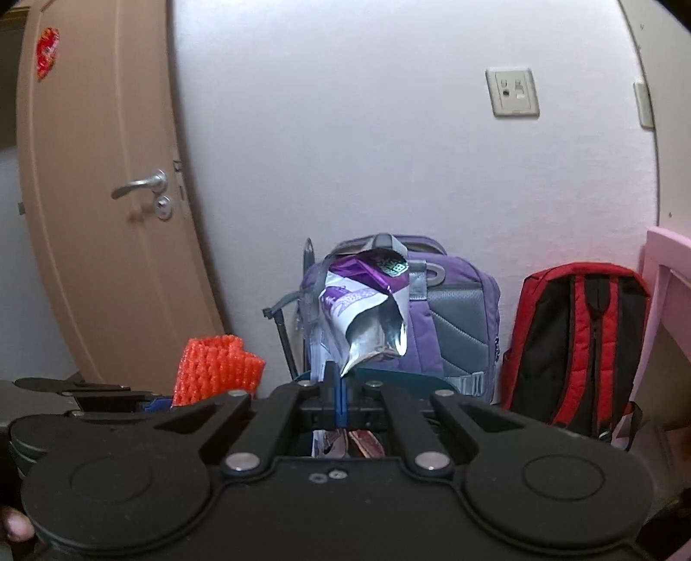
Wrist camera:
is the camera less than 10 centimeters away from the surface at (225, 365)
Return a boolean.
False
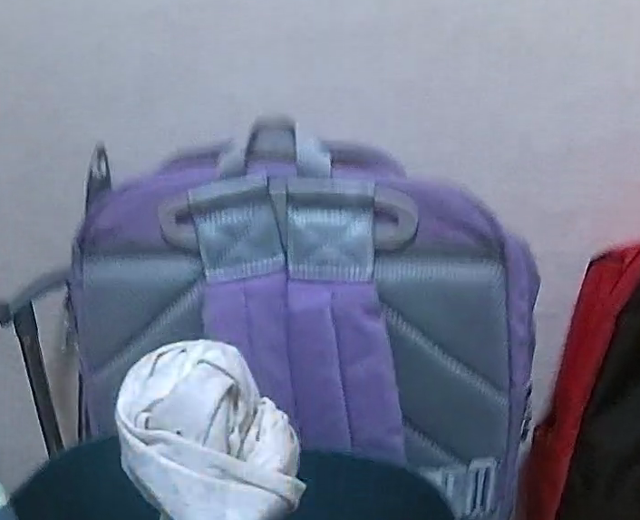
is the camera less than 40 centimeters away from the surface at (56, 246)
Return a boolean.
False
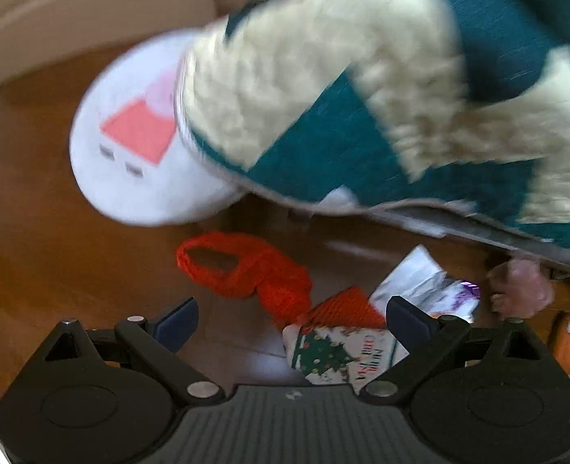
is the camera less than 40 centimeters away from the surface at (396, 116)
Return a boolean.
True
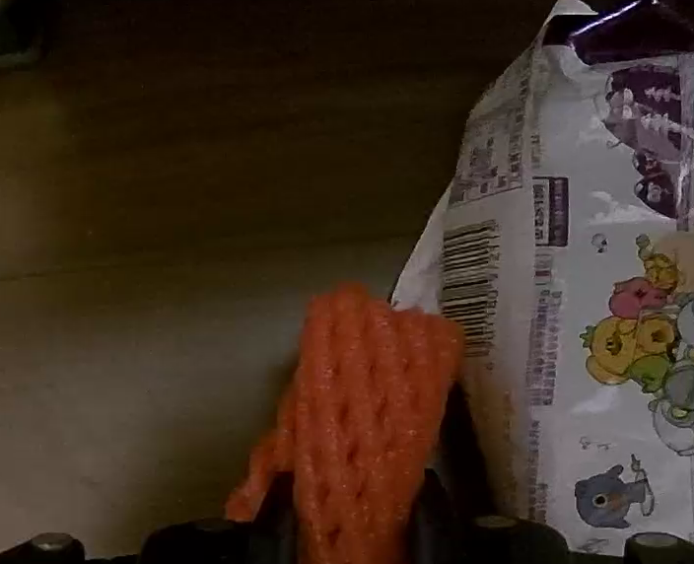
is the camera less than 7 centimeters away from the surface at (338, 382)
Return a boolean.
False
